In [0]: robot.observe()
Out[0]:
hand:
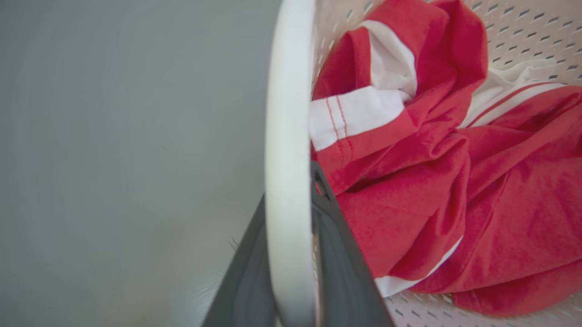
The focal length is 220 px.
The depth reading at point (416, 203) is 5.1 in.
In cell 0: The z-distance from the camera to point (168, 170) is 8.3 in.
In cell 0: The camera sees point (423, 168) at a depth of 5.3 in.
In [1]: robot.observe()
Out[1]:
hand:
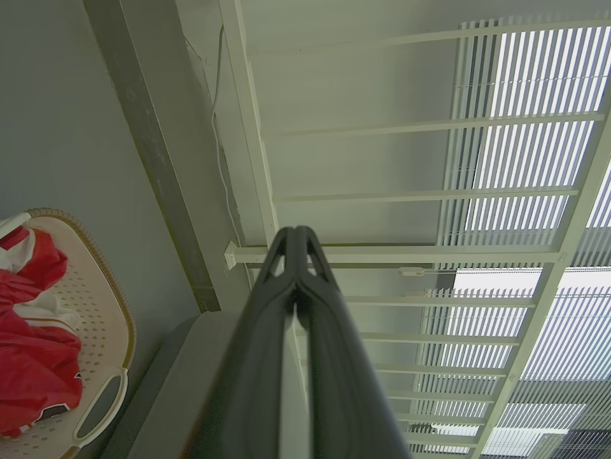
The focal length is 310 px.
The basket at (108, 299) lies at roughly 17.9 in from the camera.
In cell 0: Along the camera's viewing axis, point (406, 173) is 5.3 in out.
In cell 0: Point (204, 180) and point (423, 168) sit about 7.2 in from each other.
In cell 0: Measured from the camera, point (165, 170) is 8.3 in away.
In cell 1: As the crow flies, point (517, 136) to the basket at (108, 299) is 39.8 in.
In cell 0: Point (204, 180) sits 8.4 in from the camera.
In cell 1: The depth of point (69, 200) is 20.1 in.
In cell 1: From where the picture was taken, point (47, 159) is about 18.4 in away.
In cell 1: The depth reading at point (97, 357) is 18.3 in.
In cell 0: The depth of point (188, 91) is 8.5 in.
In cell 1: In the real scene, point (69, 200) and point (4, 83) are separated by 7.8 in, point to point.
